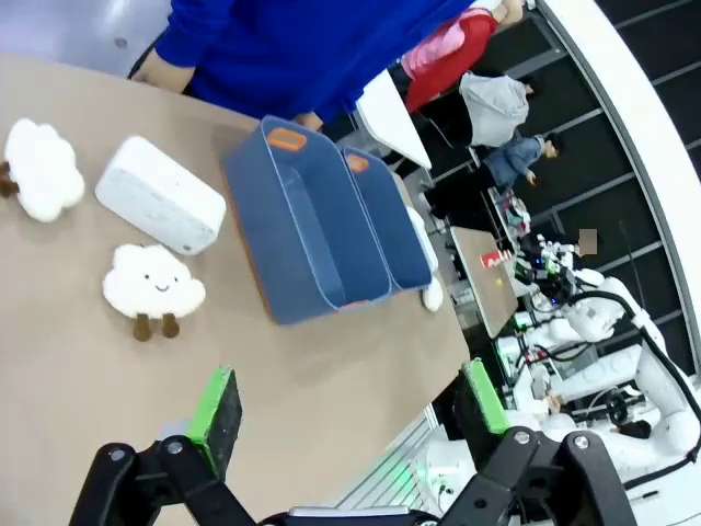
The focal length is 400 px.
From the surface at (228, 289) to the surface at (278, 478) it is 0.24 m.
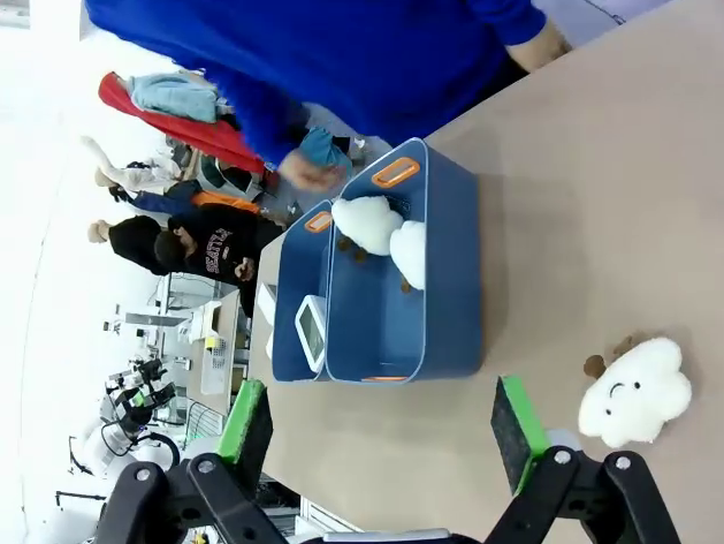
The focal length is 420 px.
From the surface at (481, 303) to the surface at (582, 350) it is 0.14 m.
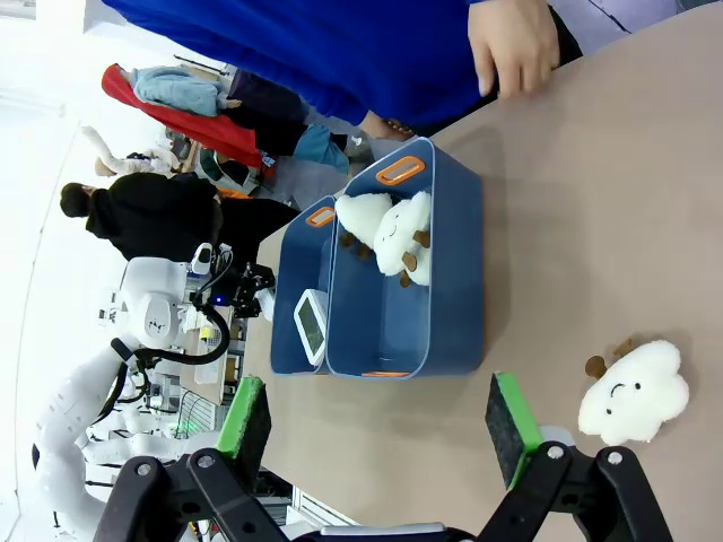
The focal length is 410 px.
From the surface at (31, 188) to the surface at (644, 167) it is 4.13 m.
